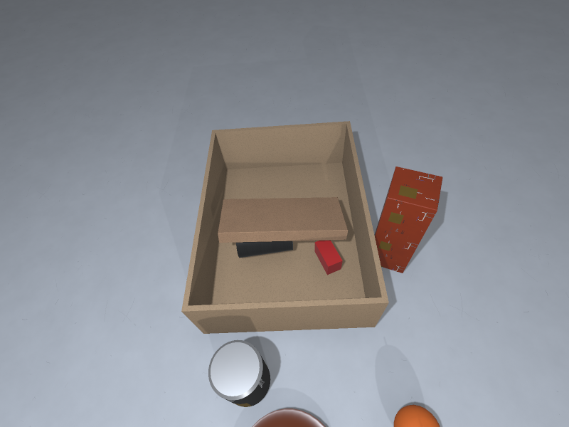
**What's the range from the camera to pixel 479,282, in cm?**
58.5 centimetres

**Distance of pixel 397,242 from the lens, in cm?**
53.2 centimetres

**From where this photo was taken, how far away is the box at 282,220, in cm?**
58.8 centimetres

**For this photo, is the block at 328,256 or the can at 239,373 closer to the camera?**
The can

